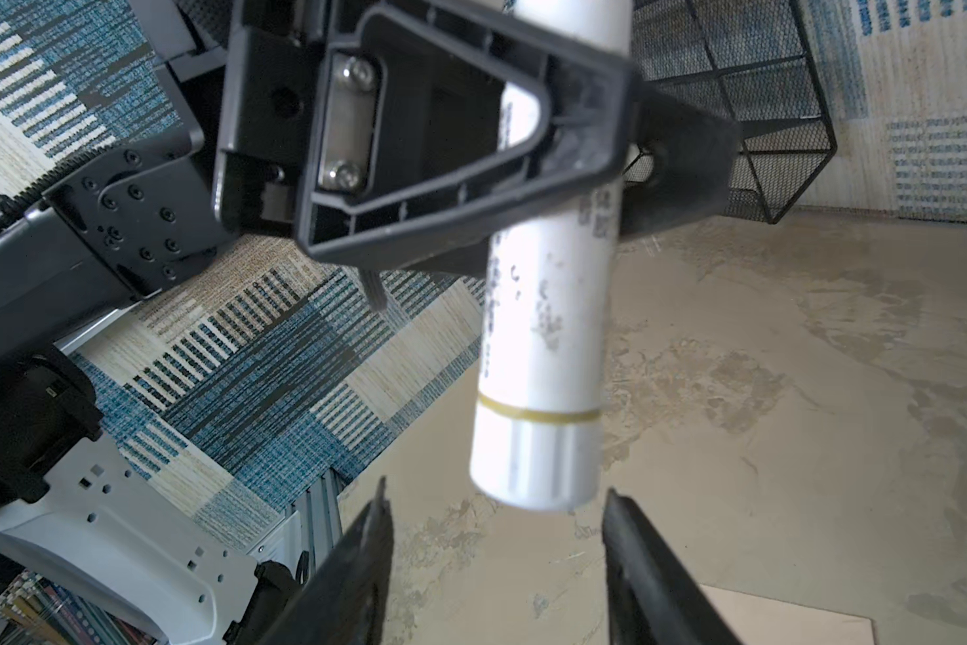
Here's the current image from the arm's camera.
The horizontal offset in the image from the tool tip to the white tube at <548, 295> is 1.0 centimetres to the right.
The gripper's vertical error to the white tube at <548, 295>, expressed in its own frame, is 5.0 centimetres up.
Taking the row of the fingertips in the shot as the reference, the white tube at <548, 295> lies above it.
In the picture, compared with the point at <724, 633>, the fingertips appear higher.
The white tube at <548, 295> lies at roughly 7.7 centimetres from the camera.
